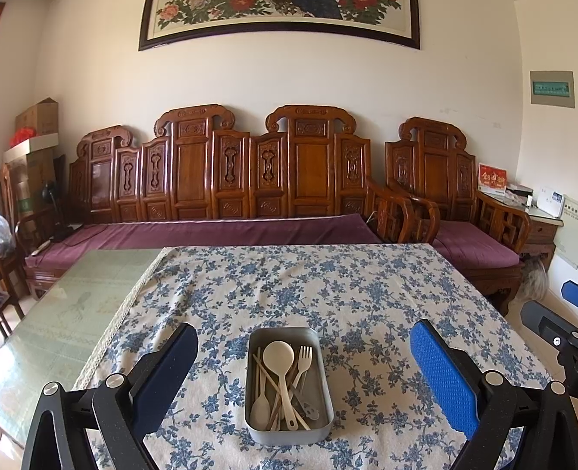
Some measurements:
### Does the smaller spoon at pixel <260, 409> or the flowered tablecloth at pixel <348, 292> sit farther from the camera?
The flowered tablecloth

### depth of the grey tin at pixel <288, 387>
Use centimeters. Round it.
38 cm

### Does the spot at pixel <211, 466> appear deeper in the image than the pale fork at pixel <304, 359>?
No

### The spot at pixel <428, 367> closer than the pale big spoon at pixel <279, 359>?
Yes

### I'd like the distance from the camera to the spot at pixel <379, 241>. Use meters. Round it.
1.19 m

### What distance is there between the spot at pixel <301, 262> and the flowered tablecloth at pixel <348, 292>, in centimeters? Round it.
20 cm

